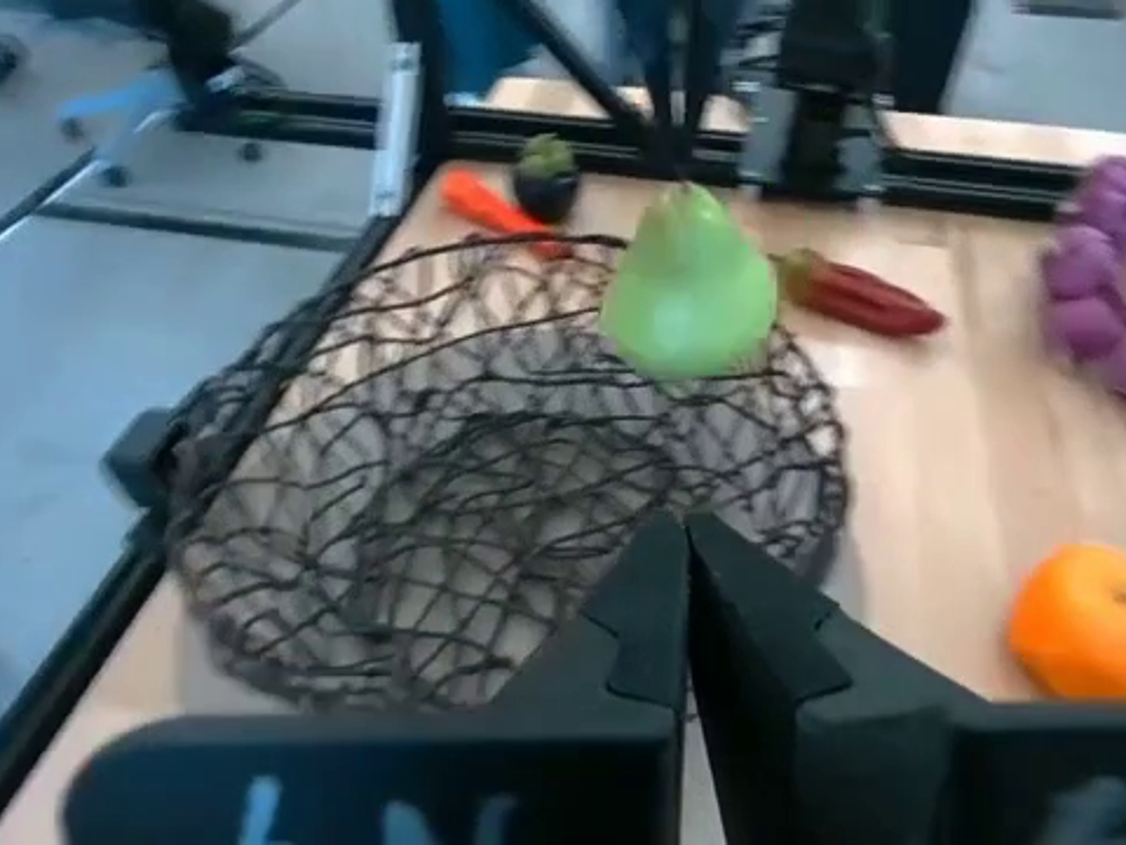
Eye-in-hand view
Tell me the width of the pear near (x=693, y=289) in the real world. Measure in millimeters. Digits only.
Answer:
69
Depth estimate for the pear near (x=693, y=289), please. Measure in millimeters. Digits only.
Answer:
310
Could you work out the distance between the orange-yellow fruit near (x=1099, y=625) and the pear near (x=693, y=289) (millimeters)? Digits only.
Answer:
251
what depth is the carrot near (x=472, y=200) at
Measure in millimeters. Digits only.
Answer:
670
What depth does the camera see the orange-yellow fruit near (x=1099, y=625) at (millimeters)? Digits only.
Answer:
354
